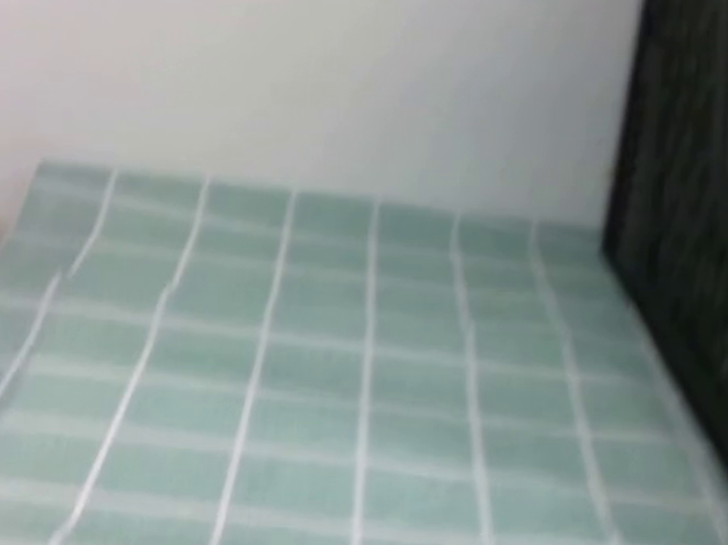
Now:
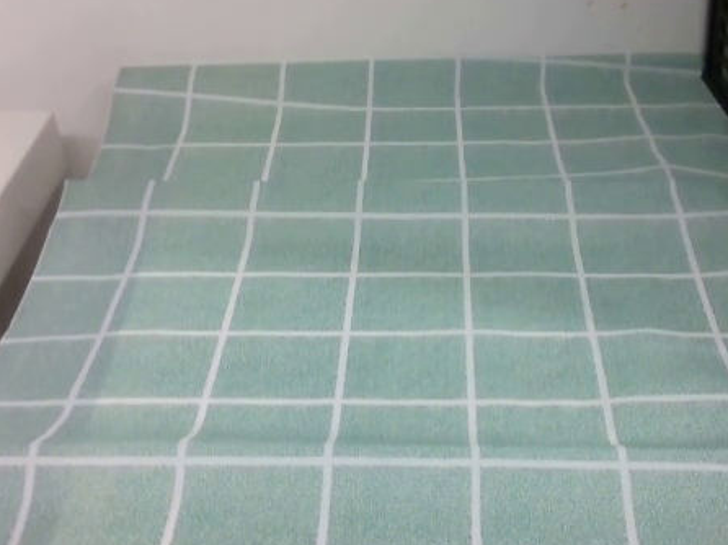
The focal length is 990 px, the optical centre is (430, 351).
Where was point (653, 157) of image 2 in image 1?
[551, 317]
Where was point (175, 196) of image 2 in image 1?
[79, 293]
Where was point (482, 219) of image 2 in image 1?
[384, 354]
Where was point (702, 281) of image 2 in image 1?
[589, 440]
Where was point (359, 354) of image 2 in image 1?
[249, 471]
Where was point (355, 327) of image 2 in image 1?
[247, 443]
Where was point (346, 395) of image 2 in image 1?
[231, 509]
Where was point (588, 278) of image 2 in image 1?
[481, 423]
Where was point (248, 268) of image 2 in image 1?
[145, 373]
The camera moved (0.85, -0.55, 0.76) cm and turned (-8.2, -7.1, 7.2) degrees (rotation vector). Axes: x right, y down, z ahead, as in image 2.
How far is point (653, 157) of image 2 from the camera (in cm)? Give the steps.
Match in image 1: (551, 317)
Lens distortion: small
Corrected for the turn = (551, 317) rotated by (8.2, 7.1, -7.2) degrees = (666, 148)
Disparity in x = 666 - 653 = 13 px
Pixels from centre = 666 - 430 = 236 px
Depth = (focal length · move right - pixels from centre · move ahead) / disparity = (990 · 0.85 - 236 · 0.76) / 13 = (841.5 - 179.36) / 13 = 662.14 / 13 = 50.9 cm
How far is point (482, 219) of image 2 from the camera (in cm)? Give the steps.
Match in image 1: (384, 354)
Lens distortion: small
Corrected for the turn = (384, 354) rotated by (8.2, 7.1, -7.2) degrees = (499, 210)
Disparity in x = 499 - 482 = 17 px
Pixels from centre = 499 - 430 = 69 px
Depth = (focal length · move right - pixels from centre · move ahead) / disparity = (990 · 0.85 - 69 · 0.76) / 17 = (841.5 - 52.44) / 17 = 789.06 / 17 = 46.4 cm
